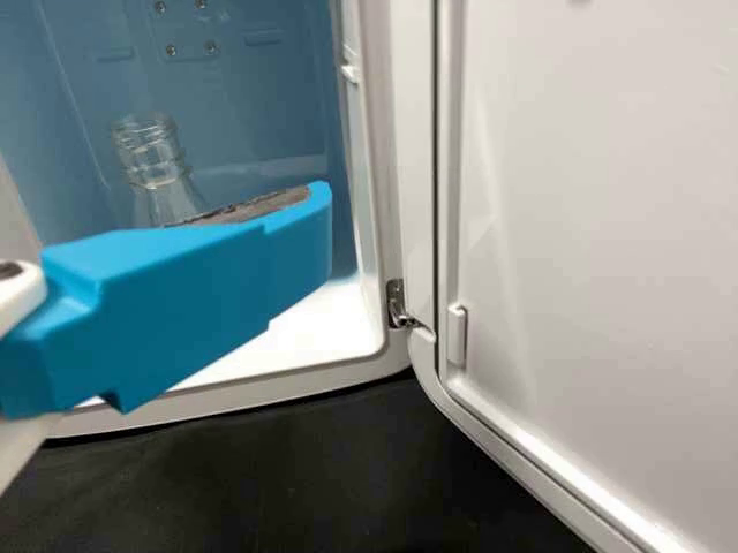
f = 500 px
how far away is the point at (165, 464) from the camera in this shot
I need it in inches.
11.7 inches
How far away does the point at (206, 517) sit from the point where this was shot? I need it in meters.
0.267 meters
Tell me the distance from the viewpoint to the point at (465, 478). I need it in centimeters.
27.0 centimeters
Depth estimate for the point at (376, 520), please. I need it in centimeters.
25.5 centimeters
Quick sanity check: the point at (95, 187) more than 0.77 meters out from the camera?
nope
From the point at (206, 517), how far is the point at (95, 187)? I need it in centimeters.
29.2 centimeters
